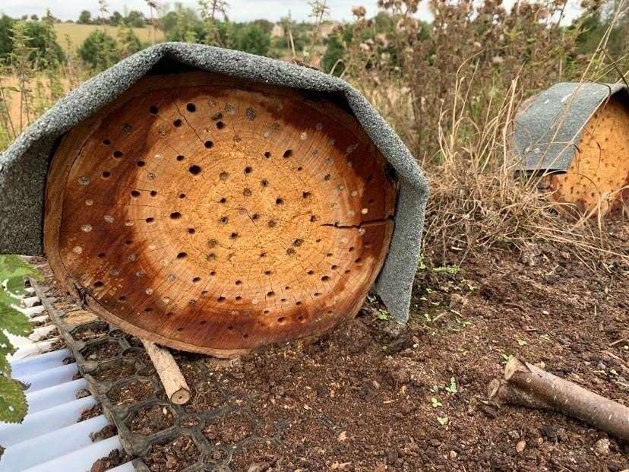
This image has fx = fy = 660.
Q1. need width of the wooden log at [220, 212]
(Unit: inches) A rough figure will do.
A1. roughly 11 inches

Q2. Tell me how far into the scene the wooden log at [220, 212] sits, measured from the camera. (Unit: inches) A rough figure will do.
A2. roughly 22 inches

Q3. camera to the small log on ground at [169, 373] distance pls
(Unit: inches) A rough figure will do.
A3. roughly 22 inches

